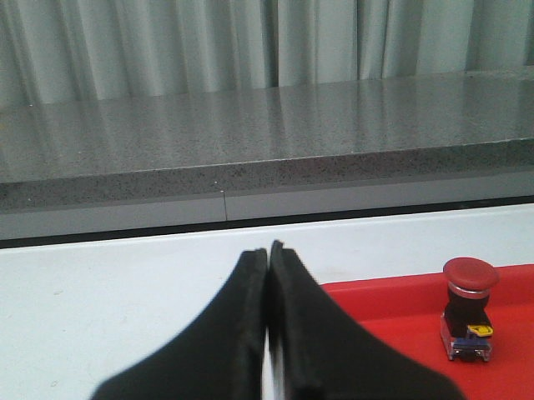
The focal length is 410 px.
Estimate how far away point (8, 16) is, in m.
0.993
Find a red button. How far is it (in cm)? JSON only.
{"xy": [471, 274], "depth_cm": 31.5}
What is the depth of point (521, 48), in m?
1.062
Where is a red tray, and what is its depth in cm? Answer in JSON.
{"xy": [399, 308], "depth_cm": 38.3}
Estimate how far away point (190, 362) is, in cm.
6.6
